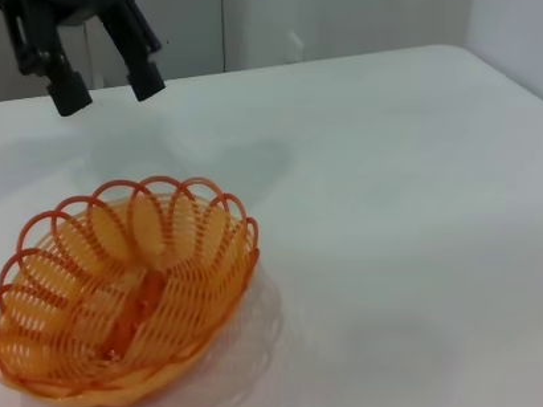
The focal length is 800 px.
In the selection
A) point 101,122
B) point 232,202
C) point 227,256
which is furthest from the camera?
point 101,122

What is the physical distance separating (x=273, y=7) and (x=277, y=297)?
1207mm

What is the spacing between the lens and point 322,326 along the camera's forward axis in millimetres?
486

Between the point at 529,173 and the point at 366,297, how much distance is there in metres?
0.218

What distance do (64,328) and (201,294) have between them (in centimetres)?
7.9

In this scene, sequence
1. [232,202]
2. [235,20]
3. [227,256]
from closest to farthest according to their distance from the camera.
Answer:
[227,256], [232,202], [235,20]

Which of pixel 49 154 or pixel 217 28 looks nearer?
pixel 49 154

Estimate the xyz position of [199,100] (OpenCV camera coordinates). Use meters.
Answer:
(-0.067, -0.097, 0.745)

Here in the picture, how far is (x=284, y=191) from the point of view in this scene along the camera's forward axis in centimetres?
61.4

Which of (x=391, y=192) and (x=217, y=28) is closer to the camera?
(x=391, y=192)

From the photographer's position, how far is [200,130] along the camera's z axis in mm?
694

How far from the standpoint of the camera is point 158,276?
48.6 cm

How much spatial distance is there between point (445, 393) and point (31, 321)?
0.232m

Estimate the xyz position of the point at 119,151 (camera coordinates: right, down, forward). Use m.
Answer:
(-0.125, -0.043, 0.659)

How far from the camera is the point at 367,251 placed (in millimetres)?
553

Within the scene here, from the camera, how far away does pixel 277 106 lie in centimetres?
73.6

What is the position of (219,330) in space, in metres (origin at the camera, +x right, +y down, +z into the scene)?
(-0.028, 0.069, 0.437)

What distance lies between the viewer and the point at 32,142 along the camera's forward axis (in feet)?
2.190

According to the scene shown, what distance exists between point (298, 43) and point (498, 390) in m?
1.146

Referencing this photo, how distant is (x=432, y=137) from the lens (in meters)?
0.694

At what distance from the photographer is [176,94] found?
0.752 metres

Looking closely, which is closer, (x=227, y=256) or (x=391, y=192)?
(x=227, y=256)

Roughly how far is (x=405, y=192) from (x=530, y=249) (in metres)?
0.103
